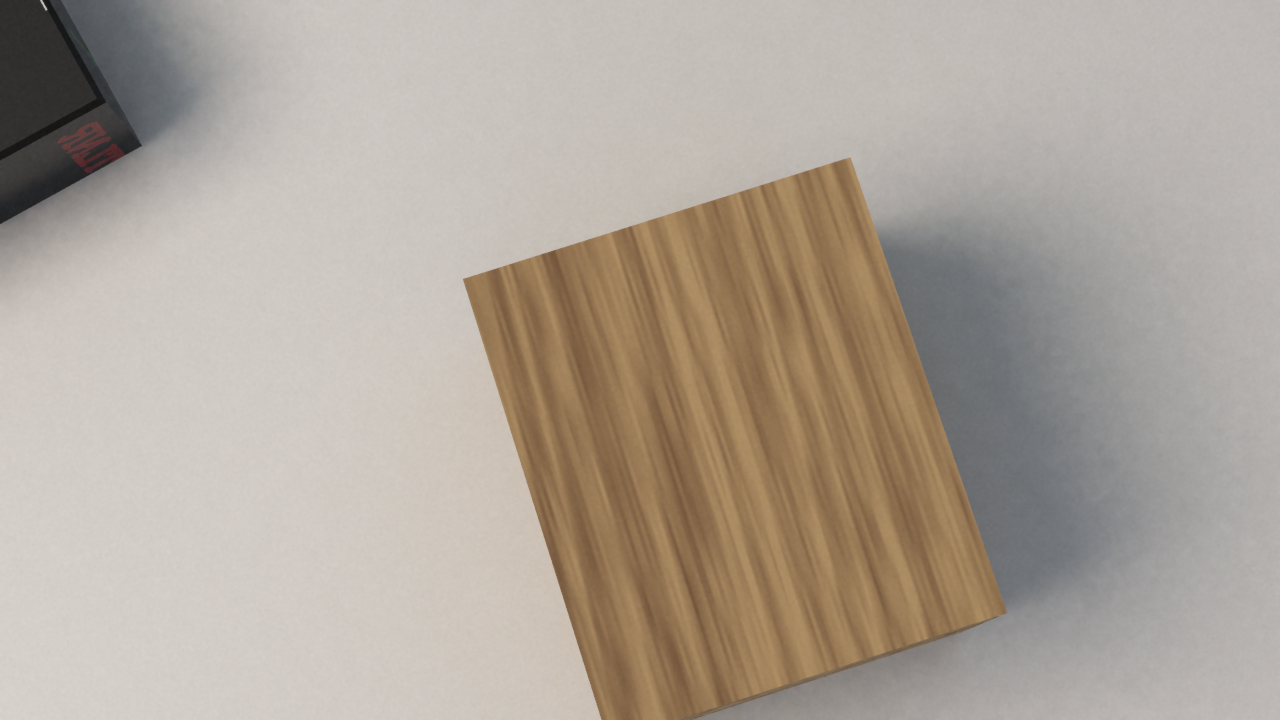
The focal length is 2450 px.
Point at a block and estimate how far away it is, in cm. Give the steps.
Pixel: (733, 449)
Edges: (662, 216), (809, 681)
Apparent span = √((809 - 662)² + (681 - 216)²) = 488 px
Physical span ≈ 6.0 cm
Depth = focal length · physical span / apparent span = 2450 · 6.0 / 488 = 30.1 cm
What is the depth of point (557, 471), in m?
0.30
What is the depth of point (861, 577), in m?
0.30
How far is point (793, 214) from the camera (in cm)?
30.6
